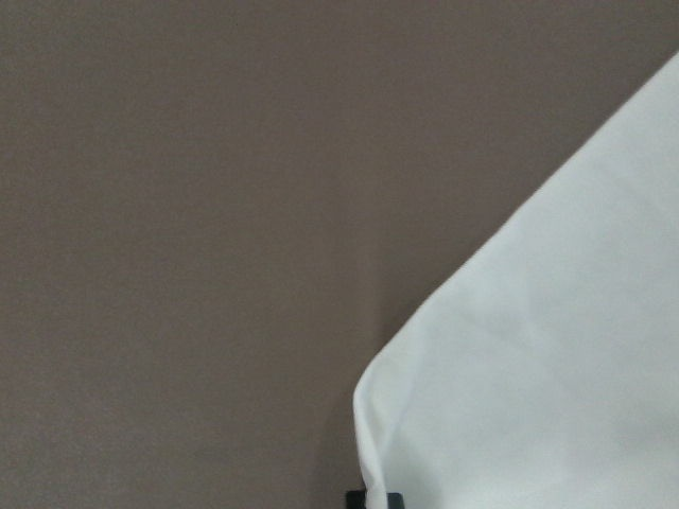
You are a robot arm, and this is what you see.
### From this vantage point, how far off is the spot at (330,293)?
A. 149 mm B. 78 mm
A. 149 mm

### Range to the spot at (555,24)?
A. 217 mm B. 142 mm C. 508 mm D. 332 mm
B. 142 mm

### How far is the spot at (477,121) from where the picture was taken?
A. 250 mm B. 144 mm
B. 144 mm

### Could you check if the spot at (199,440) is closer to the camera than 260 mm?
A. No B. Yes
B. Yes

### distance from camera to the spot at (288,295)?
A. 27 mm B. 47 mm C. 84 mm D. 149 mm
D. 149 mm

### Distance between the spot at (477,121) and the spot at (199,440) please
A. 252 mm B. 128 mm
B. 128 mm

